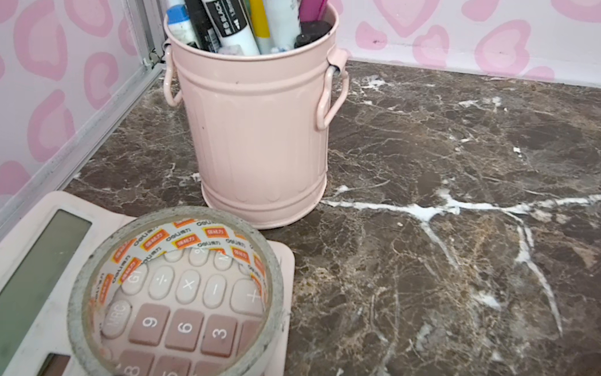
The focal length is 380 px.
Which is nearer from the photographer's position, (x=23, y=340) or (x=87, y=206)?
(x=23, y=340)

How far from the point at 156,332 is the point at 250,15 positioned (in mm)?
154

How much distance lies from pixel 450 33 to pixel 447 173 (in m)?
0.20

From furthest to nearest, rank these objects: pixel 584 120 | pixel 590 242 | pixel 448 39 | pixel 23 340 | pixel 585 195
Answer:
1. pixel 448 39
2. pixel 584 120
3. pixel 585 195
4. pixel 590 242
5. pixel 23 340

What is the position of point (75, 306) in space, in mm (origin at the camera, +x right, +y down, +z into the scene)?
(-93, 46, 166)

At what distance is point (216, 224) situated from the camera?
20.4 centimetres

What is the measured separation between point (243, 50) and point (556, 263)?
222 mm

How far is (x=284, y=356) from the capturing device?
0.19 meters

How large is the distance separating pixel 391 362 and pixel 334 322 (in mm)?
34

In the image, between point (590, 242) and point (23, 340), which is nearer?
point (23, 340)

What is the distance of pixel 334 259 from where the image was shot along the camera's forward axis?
23.9cm

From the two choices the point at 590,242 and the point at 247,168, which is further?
the point at 590,242

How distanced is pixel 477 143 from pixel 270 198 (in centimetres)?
18.8

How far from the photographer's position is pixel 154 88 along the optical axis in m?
0.37

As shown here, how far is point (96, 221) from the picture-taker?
22.2cm

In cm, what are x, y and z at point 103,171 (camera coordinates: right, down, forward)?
(-14.6, -1.2, 29.4)

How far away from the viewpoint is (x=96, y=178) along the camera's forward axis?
28.9 cm

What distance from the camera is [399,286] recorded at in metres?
0.23

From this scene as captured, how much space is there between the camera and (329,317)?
214 millimetres

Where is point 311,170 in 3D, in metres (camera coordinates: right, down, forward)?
(0.007, -0.010, 0.242)

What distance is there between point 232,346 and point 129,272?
6.4 cm

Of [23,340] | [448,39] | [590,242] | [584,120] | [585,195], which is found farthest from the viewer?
[448,39]

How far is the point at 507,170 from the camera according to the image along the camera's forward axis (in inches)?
11.55
